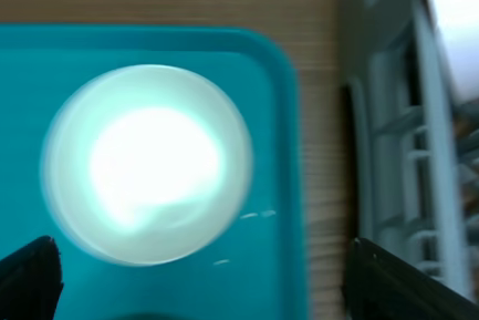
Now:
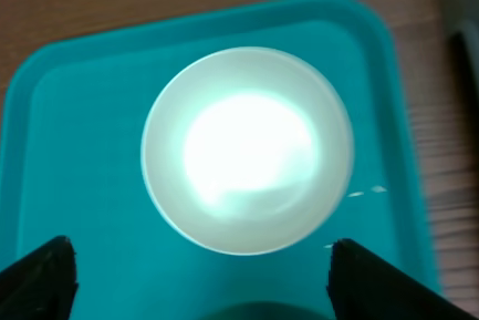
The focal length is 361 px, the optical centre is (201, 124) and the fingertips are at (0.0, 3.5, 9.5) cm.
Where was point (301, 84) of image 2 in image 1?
[214, 108]
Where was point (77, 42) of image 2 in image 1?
out of view
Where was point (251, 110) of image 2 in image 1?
[165, 125]
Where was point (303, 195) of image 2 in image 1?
[204, 210]
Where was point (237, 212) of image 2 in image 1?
[139, 222]
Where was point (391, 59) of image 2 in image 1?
[293, 98]
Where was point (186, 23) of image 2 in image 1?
[111, 32]
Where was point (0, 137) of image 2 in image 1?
out of view
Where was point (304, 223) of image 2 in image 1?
[200, 237]
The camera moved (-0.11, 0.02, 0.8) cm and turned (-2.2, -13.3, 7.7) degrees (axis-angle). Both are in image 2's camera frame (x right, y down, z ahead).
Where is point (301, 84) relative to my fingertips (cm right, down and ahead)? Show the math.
Same point in image 1: (214, 108)
Lens distortion: small
Without the rotation = (214, 108) rotated by (2.2, 13.3, -7.7) degrees = (297, 86)
Shift in x = 297 - 301 = -4 px, too small to triangulate
Estimated depth ~ 22.2 cm
Right of the camera = (x - centre x) * depth / focal length = (301 - 201) * 22.2 / 361 = 6.1 cm
Down from the camera = (y - centre y) * depth / focal length = (84 - 124) * 22.2 / 361 = -2.5 cm
Offset = (right, down, depth) - fingertips = (6.1, -2.5, 22.2) - (0.0, 3.5, 9.5) = (6.1, -6.0, 12.7) cm
Between the fingers? no
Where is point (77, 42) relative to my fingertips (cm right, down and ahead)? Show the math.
Same point in image 1: out of view, so can't triangulate
Estimated depth ~ 31.0 cm
Right of the camera = (x - centre x) * depth / focal length = (77 - 201) * 31.0 / 361 = -10.6 cm
Down from the camera = (y - centre y) * depth / focal length = (42 - 124) * 31.0 / 361 = -7.0 cm
Offset = (right, down, depth) - fingertips = (-10.6, -7.0, 31.0) - (0.0, 3.5, 9.5) = (-10.6, -10.5, 21.5) cm
Between the fingers? no
